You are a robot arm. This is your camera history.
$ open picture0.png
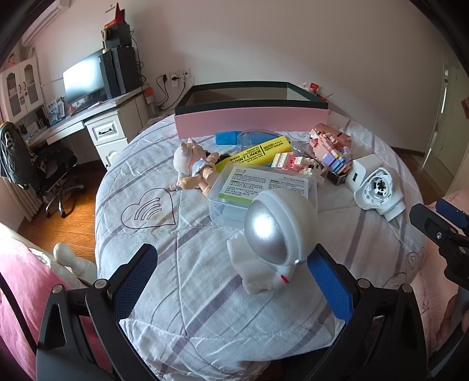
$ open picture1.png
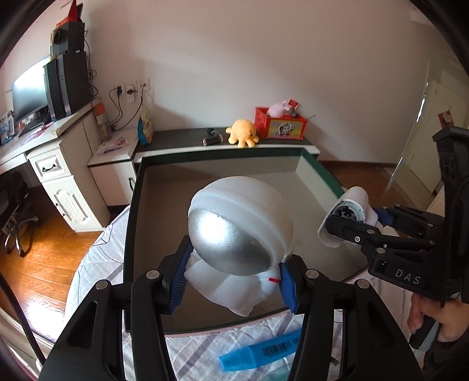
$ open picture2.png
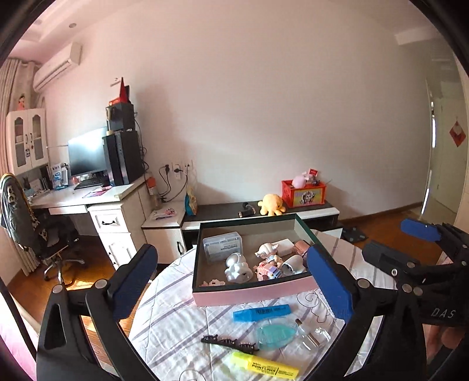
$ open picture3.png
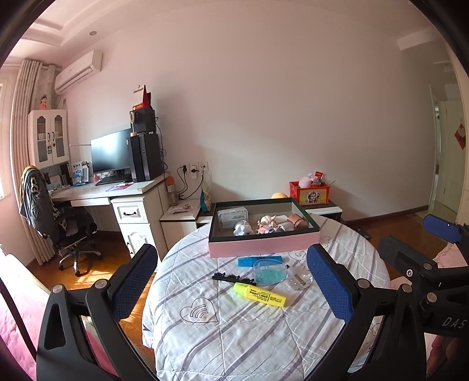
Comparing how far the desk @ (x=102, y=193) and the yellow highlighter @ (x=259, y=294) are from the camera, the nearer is the yellow highlighter.
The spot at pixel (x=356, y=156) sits 151.5 cm from the camera.
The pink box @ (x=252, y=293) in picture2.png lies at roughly 28.8 cm from the camera.
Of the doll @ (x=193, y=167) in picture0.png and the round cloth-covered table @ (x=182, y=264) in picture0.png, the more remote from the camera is the doll.
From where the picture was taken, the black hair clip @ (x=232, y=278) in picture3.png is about 34.0 cm away.
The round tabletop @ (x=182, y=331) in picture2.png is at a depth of 23.5 cm.
